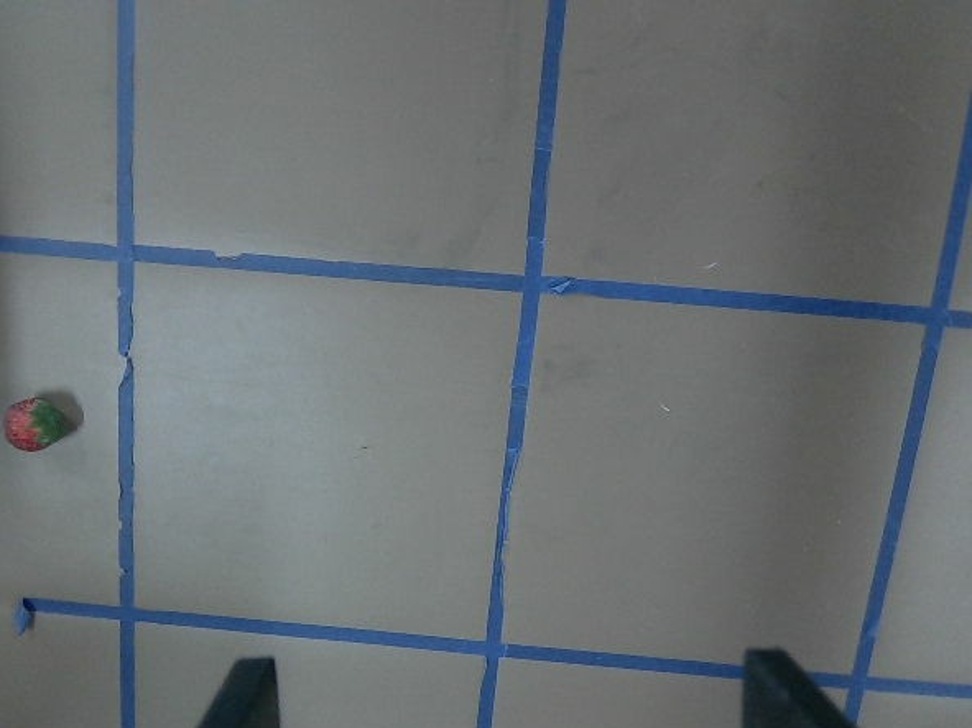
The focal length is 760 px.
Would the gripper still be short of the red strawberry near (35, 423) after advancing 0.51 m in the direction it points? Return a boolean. False
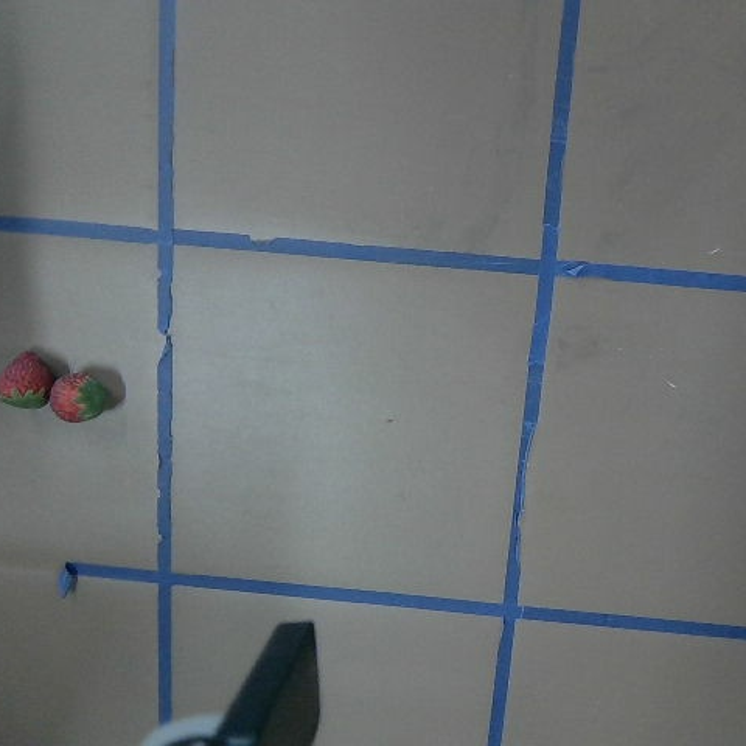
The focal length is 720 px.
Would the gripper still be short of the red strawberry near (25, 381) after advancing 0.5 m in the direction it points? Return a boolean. False
